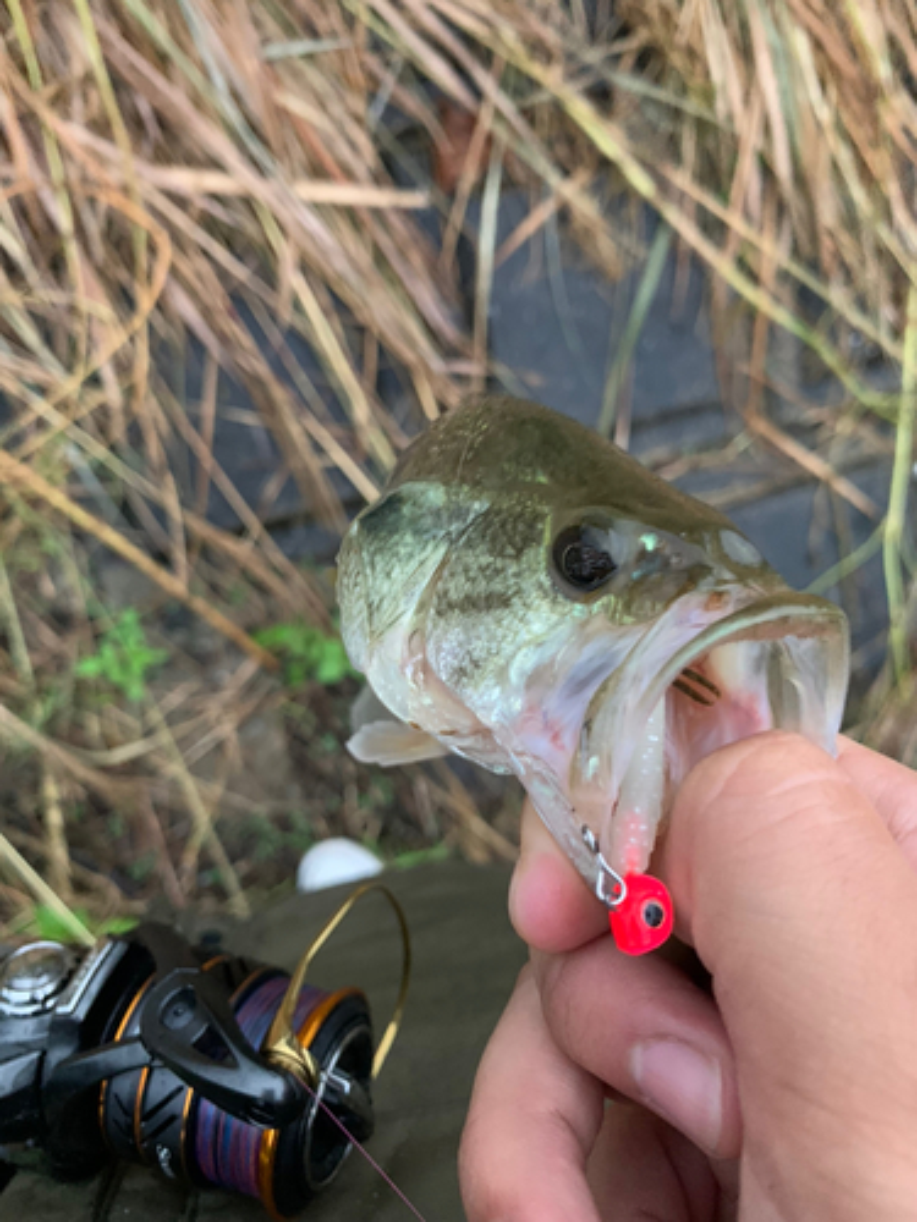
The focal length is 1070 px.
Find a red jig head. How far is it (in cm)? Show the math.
Pixel: (632, 905)
Endpoints: (585, 827), (659, 947)
Size in pixels = √((659 - 585)² + (947 - 827)²) = 141 px
Physical size ≈ 1.9 cm
Depth = focal length · physical size / size in pixels = 1070 · 1.9 / 141 = 14.4 cm
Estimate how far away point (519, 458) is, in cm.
18.9
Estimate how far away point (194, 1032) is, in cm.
18.1
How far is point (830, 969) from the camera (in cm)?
12.2
